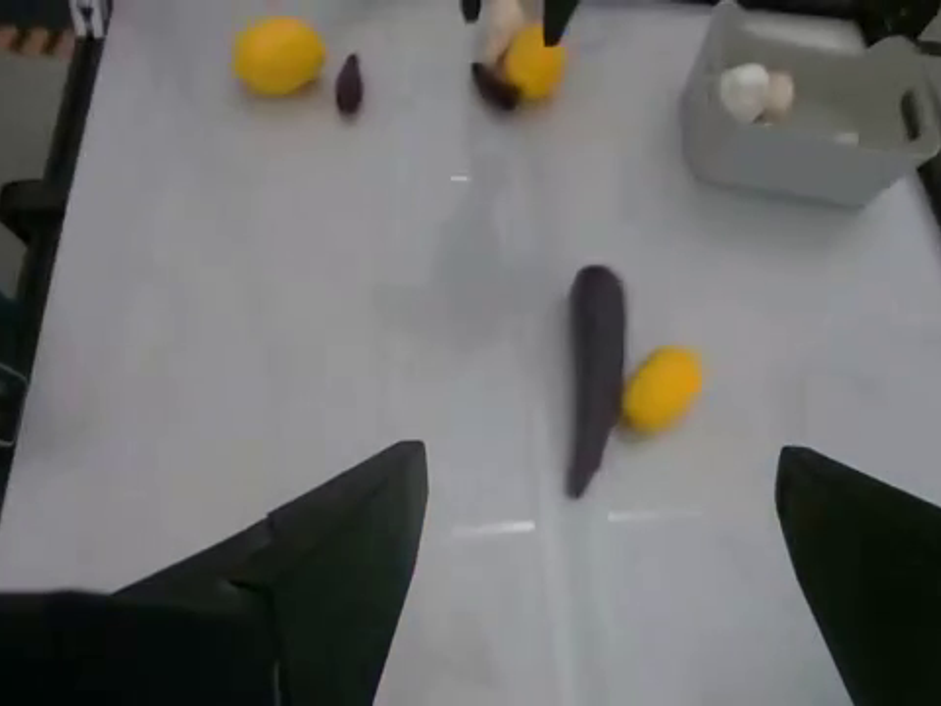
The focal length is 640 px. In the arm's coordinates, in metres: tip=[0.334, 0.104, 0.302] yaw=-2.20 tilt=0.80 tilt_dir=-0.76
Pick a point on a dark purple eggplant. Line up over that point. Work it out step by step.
Dark purple eggplant: at (598, 310)
Spot straight below the gripper: (499, 598)
Gap right in the image ≈ 0.060 m
Gap up in the image ≈ 0.183 m
Image right, in the arm's axes = (cos(yaw), sin(yaw)) = (cos(-2.20), sin(-2.20)) = (-0.589, -0.808)
Image up, in the arm's axes = (-sin(yaw), cos(yaw)) = (0.808, -0.589)
Move = gap right × image right + gap up × image up = 0.060 × (-0.589, -0.808) + 0.183 × (0.808, -0.589) = (0.113, -0.156) m
Target = tip + move = (0.334, 0.104) + (0.113, -0.156) = (0.447, -0.052) m
Length of the move = √(0.113² + (-0.156)²) = 0.193 m
Lined up to begin with (within 0.02 m)? 0.193 ≥ 0.02, so no
